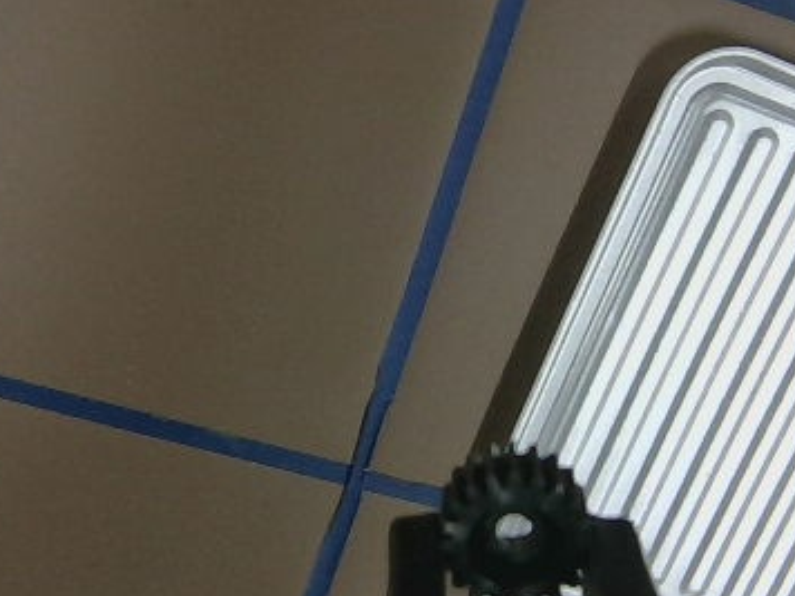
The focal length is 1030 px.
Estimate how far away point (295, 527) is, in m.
0.442
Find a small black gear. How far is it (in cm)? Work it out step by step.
Position in the image: (512, 510)
Edges: (443, 527), (588, 527)
Size in the image = 588 - 443 = 145 px
True size ≈ 2.0 cm
Distance = focal length × true size / size in the image = 1030 × 2.0 / 145 = 14.2 cm
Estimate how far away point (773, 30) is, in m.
0.394
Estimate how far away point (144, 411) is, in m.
0.424
